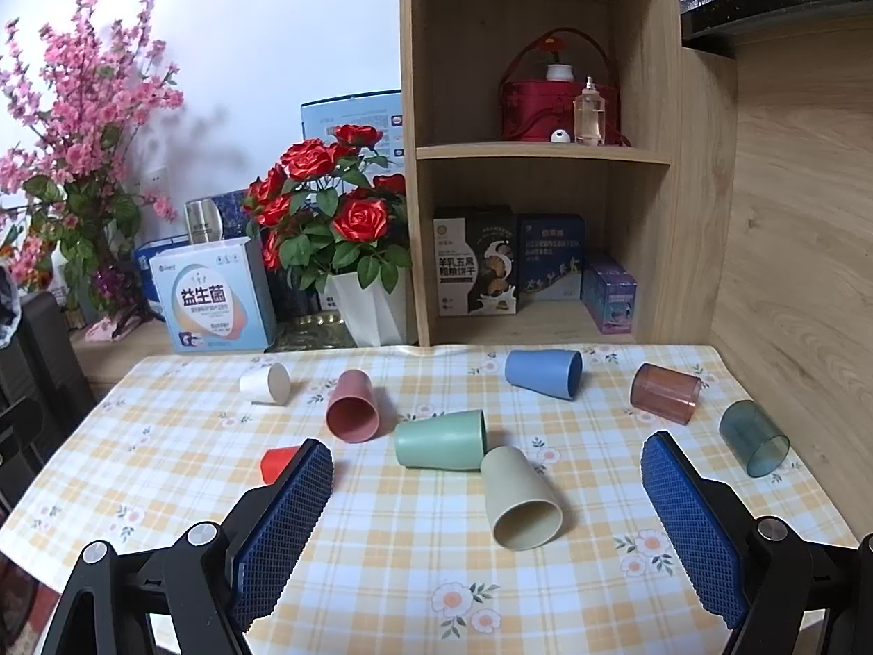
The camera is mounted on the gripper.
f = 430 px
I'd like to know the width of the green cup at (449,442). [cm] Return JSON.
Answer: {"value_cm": 6.3}
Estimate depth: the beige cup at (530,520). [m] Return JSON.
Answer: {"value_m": 0.413}
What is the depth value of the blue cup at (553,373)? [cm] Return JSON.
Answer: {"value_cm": 60.3}
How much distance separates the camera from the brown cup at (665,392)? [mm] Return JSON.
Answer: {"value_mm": 560}
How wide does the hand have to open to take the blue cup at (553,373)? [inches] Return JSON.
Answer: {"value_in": 2.5}
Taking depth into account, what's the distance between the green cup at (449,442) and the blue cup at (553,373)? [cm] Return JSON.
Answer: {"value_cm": 20.0}
